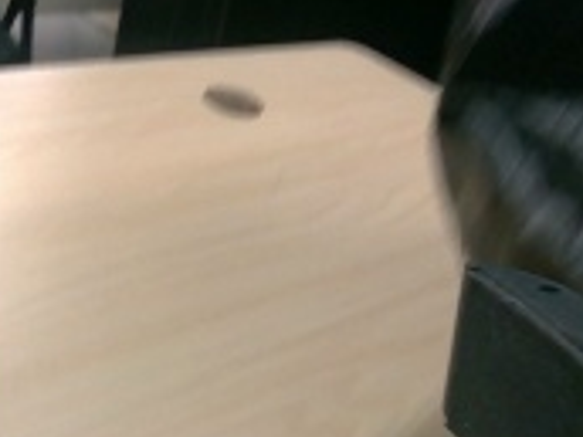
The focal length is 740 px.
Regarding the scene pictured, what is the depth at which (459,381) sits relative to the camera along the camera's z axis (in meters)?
0.10

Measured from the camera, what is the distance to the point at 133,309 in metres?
0.35

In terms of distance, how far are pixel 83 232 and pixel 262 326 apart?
10.9 centimetres

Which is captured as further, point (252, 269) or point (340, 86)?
point (340, 86)

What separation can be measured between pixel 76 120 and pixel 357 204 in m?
0.20

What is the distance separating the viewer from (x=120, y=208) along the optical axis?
419mm

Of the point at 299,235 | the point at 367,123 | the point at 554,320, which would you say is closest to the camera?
the point at 554,320

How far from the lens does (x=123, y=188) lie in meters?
0.44

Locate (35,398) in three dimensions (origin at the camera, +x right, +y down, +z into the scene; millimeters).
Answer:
(-104, 74, 285)

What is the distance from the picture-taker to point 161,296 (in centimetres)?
36.6

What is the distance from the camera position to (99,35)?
189.4 cm

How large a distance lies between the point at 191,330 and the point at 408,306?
0.14 m

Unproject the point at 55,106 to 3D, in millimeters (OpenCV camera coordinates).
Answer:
(-165, -79, 500)

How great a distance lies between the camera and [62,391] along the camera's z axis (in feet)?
0.96

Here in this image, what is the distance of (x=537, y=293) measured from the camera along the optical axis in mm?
97

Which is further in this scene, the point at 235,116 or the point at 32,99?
the point at 235,116

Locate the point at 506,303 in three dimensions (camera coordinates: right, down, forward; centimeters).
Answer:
(2.5, 1.0, 9.4)

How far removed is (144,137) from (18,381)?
0.25 metres

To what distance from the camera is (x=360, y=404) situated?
1.151ft

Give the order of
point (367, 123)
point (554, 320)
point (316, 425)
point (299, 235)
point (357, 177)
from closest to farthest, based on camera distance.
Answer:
point (554, 320)
point (316, 425)
point (299, 235)
point (357, 177)
point (367, 123)

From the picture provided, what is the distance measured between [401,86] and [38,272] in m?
0.49

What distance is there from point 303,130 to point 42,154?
226 mm

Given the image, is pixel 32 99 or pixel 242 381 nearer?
pixel 242 381
